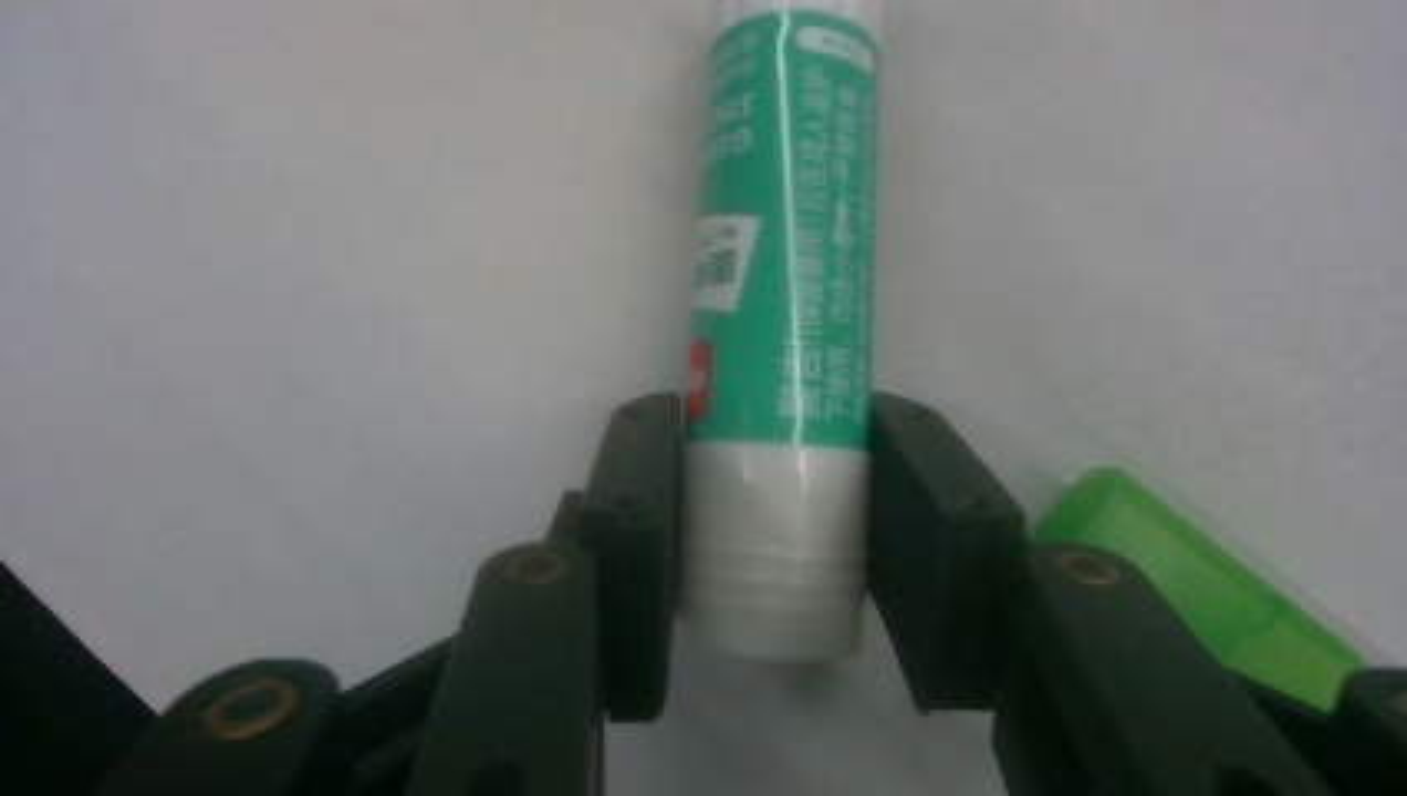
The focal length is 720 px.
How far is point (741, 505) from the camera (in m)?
0.074
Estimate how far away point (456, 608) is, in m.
0.110
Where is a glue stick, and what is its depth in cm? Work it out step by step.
Position in the image: (784, 266)
Edges: (695, 327), (870, 332)
Apparent size = √((870 − 695)² + (332 − 327)²) = 175 px
Real size ≈ 1.9 cm
Depth = focal length × real size ÷ apparent size = 720 × 1.9 ÷ 175 = 7.8 cm
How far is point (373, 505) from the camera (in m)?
0.111
